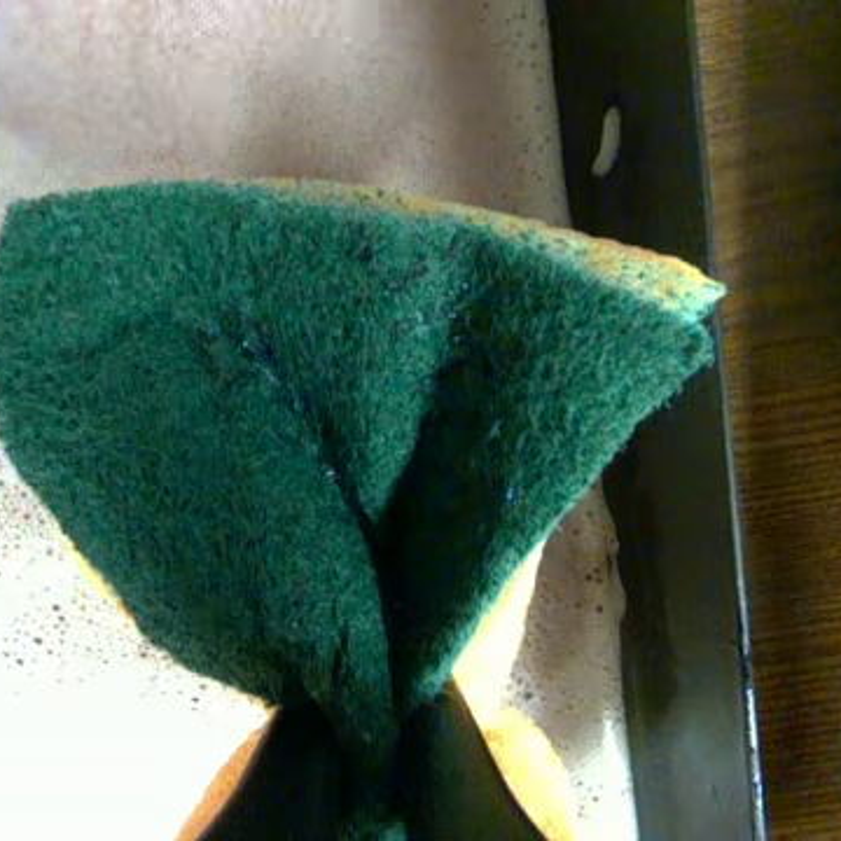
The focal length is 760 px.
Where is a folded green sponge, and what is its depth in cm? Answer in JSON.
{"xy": [335, 398], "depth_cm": 7.3}
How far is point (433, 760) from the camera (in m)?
0.070
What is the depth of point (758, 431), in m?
0.134
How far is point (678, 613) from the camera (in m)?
0.126
